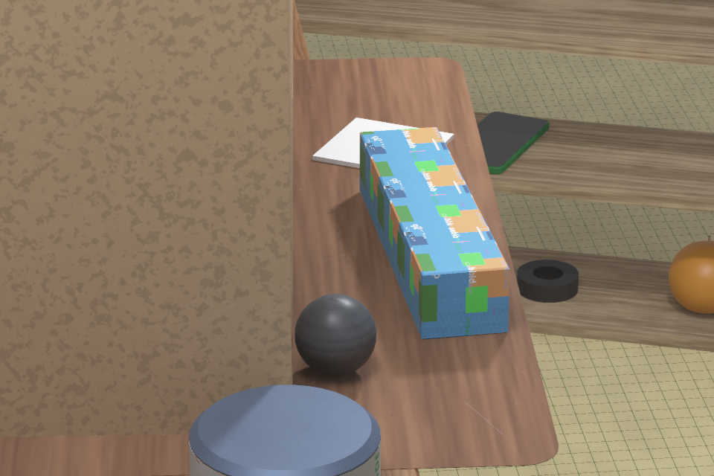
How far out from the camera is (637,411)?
249.1 cm

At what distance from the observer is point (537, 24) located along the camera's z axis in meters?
2.55

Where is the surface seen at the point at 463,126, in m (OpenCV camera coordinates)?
(0.064, -0.067, 1.538)

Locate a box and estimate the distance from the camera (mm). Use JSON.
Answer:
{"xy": [433, 234], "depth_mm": 1312}

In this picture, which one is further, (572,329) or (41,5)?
(572,329)

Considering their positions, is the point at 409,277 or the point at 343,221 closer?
the point at 409,277

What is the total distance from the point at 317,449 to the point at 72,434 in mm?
141

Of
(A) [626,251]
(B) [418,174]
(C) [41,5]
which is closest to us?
(C) [41,5]

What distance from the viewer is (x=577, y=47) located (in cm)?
250.0

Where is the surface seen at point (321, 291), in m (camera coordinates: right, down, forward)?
(-0.018, 0.028, 1.336)

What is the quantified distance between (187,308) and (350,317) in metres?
0.10

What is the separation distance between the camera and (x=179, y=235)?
115.6 centimetres

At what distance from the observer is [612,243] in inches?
111.69

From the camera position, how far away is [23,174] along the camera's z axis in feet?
3.75

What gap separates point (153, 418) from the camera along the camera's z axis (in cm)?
119.6

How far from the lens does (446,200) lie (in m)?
1.35

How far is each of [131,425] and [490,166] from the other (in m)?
1.43

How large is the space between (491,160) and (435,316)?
4.375 ft
